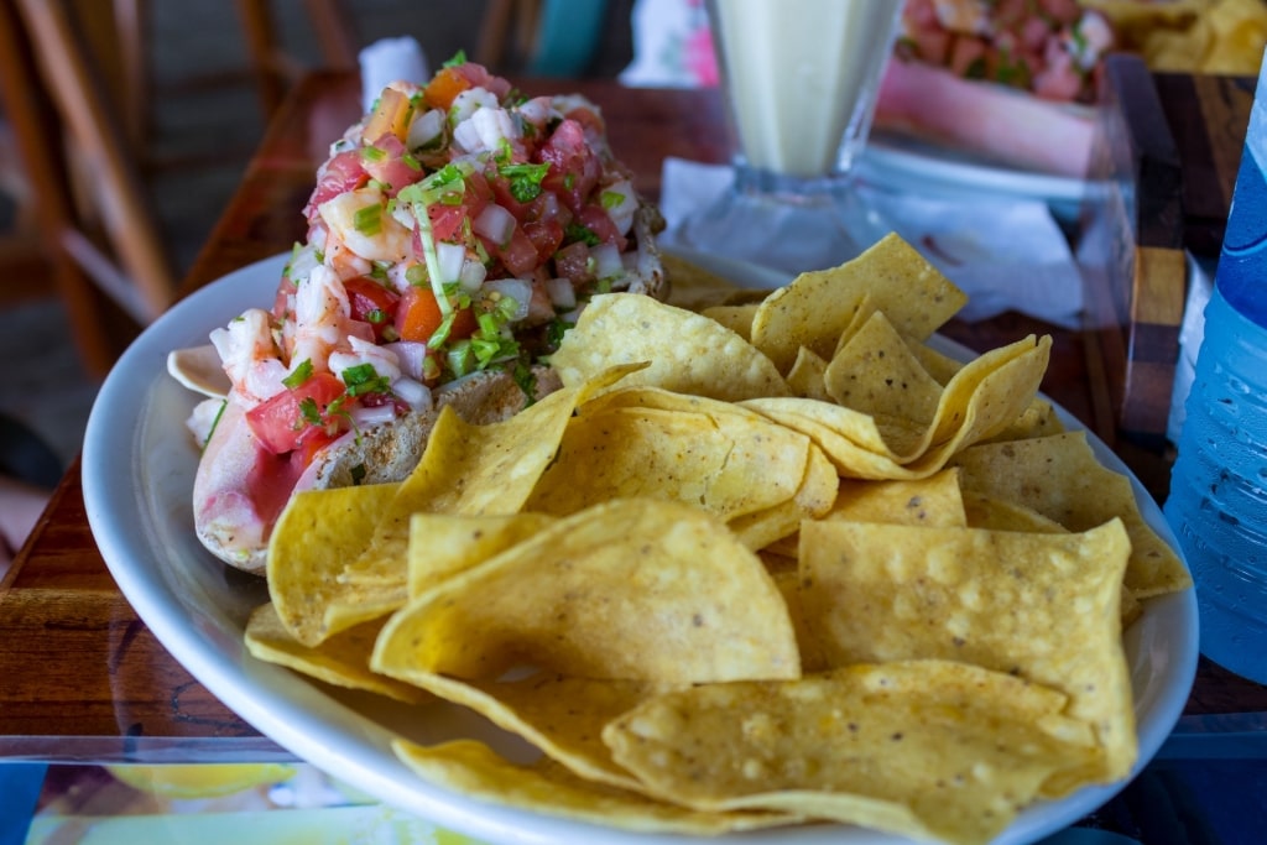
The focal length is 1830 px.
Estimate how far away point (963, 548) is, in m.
0.416
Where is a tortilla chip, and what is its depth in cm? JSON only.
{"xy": [605, 605], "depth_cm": 40.5}
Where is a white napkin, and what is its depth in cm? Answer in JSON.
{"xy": [942, 234], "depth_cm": 67.6}
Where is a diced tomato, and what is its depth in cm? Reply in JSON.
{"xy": [291, 413], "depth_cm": 46.7}
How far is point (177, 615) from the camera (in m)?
0.417
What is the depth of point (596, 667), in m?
0.412
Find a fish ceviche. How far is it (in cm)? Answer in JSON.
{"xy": [417, 292], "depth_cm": 47.6}
